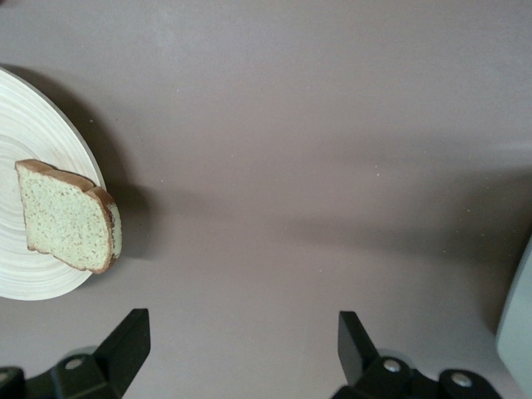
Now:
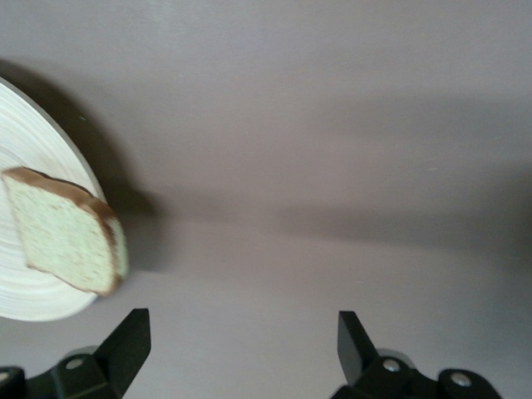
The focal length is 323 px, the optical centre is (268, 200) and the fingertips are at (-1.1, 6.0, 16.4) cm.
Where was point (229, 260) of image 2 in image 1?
[211, 251]
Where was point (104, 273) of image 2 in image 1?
[100, 252]
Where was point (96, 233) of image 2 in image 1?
[97, 216]
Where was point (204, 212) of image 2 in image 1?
[193, 207]
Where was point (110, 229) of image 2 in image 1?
[109, 213]
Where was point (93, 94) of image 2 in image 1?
[102, 101]
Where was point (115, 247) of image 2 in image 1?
[112, 229]
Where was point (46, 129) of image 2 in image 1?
[61, 127]
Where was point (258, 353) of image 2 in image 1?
[232, 338]
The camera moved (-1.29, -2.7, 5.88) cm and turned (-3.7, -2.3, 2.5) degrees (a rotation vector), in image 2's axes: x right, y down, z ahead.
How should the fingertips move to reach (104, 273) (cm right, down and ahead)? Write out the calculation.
In image 1: (100, 252)
Lens distortion: small
Without the rotation = (100, 252) rotated by (3.7, 2.3, -2.5) degrees = (119, 237)
Shift in y = 237 - 273 = -36 px
Pixels from centre = 237 - 200 = 37 px
Depth = (focal length * move down - pixels from centre * move ahead) / shift = (323 * (-2.7) - 37 * 5.88) / (-36) = (-872.1 - 217.56) / (-36) = -1089.66 / (-36) = 30.3 cm
Right of the camera = (x - centre x) * depth / focal length = (104 - 268) * 30.3 / 323 = -15.4 cm
Down from the camera = (y - centre y) * depth / focal length = (273 - 200) * 30.3 / 323 = 6.8 cm
From the fingertips = (right, down, depth) - fingertips = (-15.4, 6.8, 30.3) - (-1.1, 6.0, 16.4) = (-14.3, 0.8, 13.9) cm
Would the fingertips close on that exact spot? no
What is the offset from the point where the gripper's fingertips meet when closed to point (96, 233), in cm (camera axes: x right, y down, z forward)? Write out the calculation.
In image 1: (97, 216)
Lens distortion: small
Without the rotation = (97, 216) rotated by (3.7, 2.3, -2.5) degrees = (114, 202)
Shift in y = 202 - 233 = -31 px
Pixels from centre = 202 - 200 = 2 px
Depth = (focal length * move down - pixels from centre * move ahead) / shift = (323 * (-2.7) - 2 * 5.88) / (-31) = (-872.1 - 11.76) / (-31) = -883.86 / (-31) = 28.5 cm
Right of the camera = (x - centre x) * depth / focal length = (96 - 268) * 28.5 / 323 = -15.2 cm
Down from the camera = (y - centre y) * depth / focal length = (233 - 200) * 28.5 / 323 = 2.9 cm
From the fingertips = (right, down, depth) - fingertips = (-15.2, 2.9, 28.5) - (-1.1, 6.0, 16.4) = (-14.1, -3.1, 12.1) cm
Would the fingertips close on that exact spot? no
